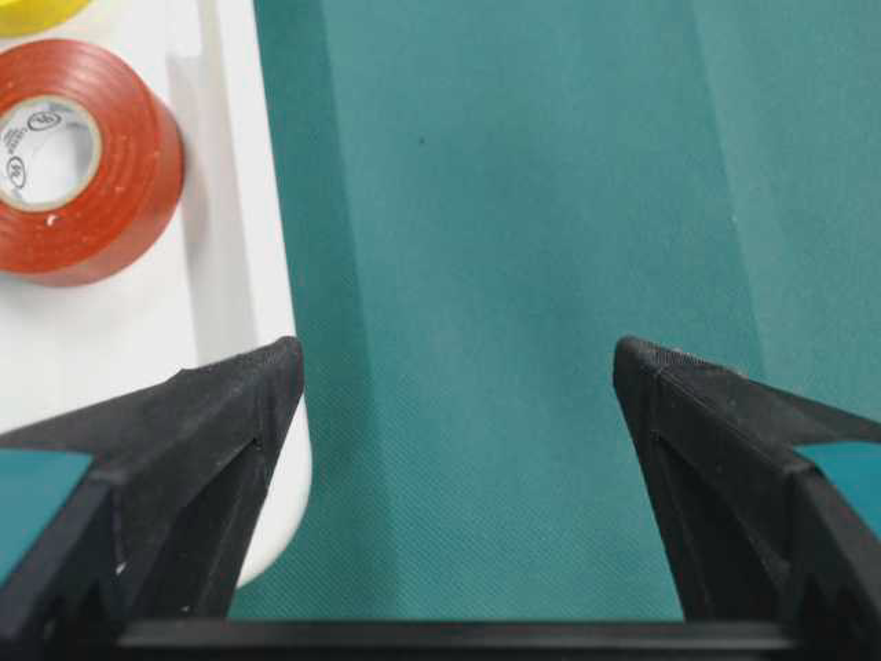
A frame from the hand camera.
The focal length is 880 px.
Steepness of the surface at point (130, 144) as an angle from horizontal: 4 deg
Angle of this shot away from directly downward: 12 deg
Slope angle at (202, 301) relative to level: 1 deg
